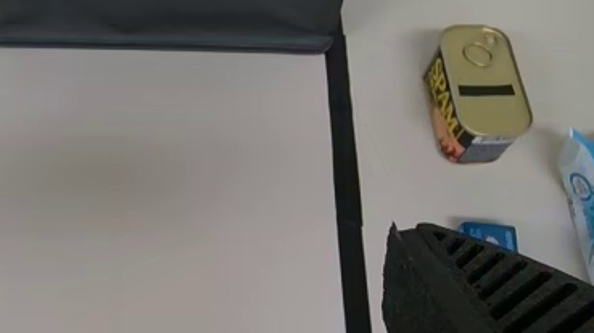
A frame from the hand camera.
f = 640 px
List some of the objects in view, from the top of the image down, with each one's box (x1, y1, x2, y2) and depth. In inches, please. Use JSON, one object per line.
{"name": "yellow tin can", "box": [425, 26, 533, 164], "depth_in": 18.5}
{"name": "small blue box", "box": [459, 222, 518, 253], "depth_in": 17.7}

